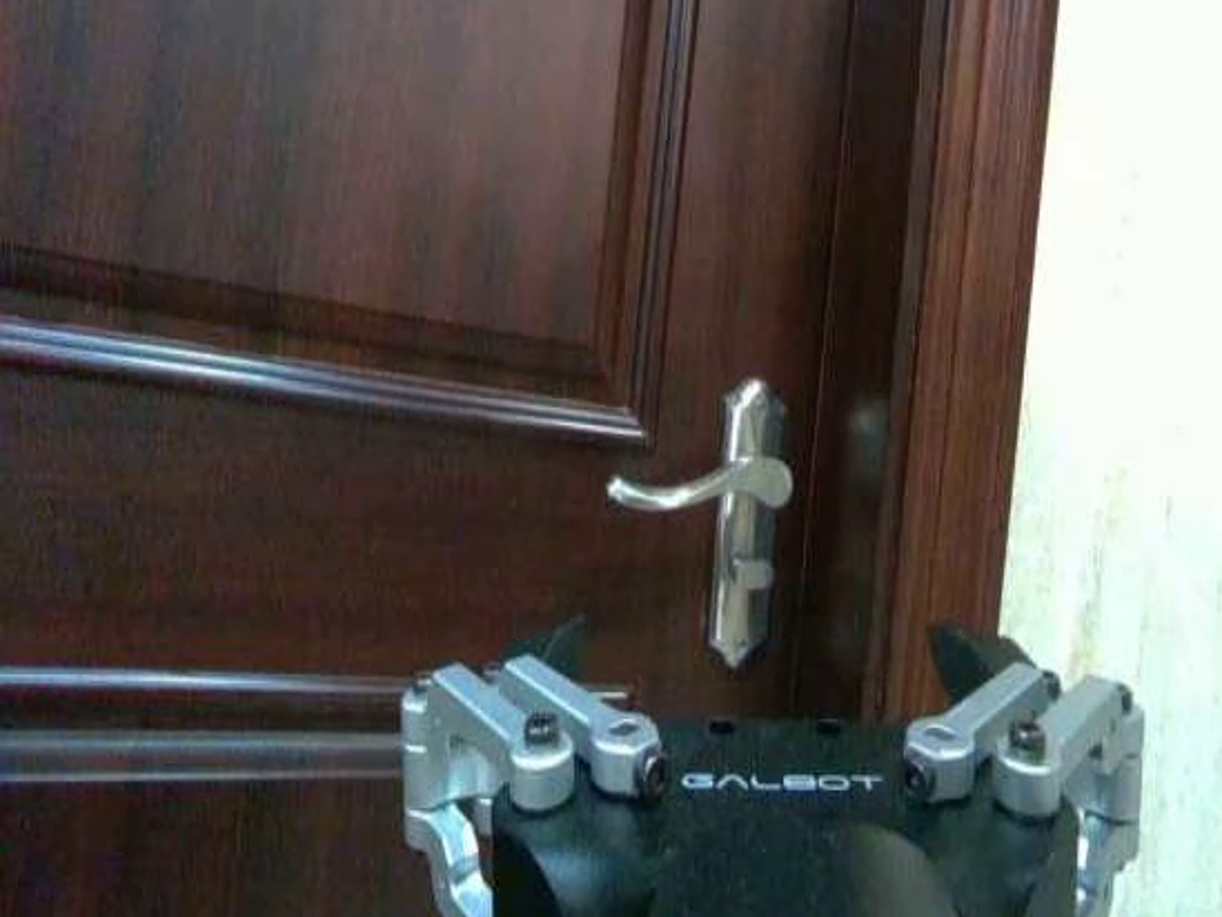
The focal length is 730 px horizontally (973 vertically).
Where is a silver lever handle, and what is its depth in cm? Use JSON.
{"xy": [760, 477], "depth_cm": 45.7}
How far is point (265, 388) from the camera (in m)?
0.414
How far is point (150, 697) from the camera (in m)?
0.400
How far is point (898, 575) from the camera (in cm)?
42.7
